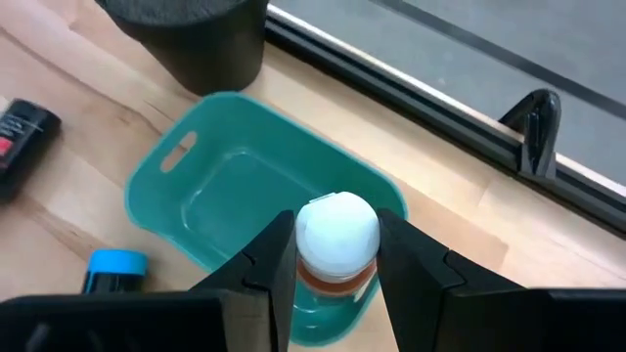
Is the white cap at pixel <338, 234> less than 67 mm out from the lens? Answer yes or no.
no
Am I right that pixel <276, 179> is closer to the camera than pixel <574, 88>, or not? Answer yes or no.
yes
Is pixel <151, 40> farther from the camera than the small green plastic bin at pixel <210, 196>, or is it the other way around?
small green plastic bin at pixel <210, 196>
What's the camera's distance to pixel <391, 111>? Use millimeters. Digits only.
280
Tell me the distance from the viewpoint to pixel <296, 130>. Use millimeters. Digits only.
205
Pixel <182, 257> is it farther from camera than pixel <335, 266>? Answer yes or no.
yes
